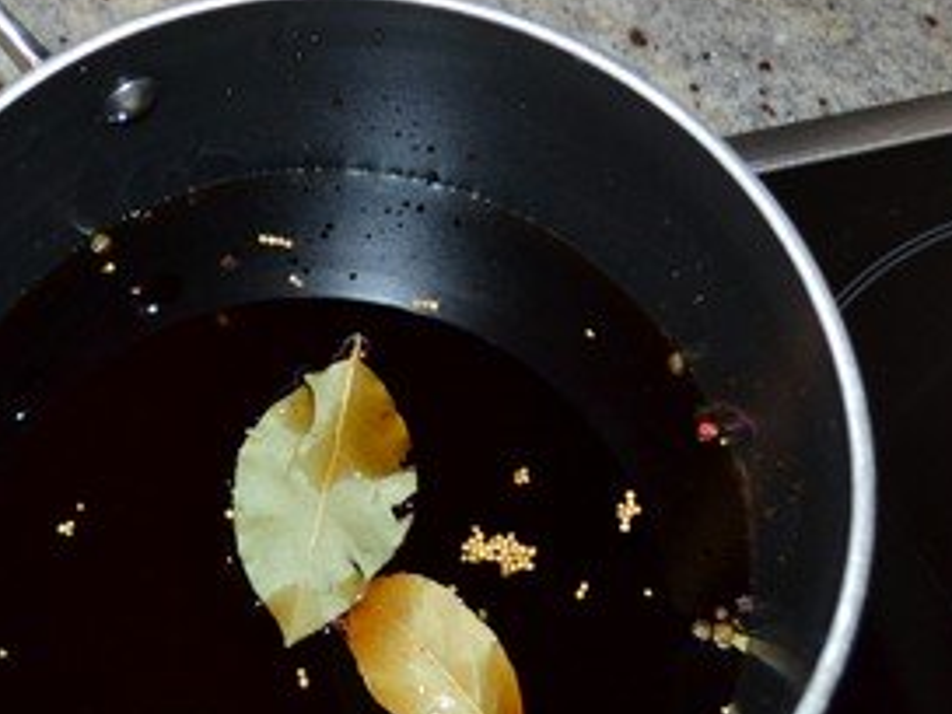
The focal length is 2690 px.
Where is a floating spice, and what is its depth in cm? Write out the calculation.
Location: (323, 495)
Opposite edges: (288, 642), (358, 341)
Apparent size = sqrt((358 - 288)**2 + (642 - 341)**2) = 309 px
Actual size ~ 6.6 cm
Depth = focal length * actual size / apparent size = 2690 * 6.6 / 309 = 57.5 cm
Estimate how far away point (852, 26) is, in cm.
65.7
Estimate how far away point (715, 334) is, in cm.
57.3
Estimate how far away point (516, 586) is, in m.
0.573
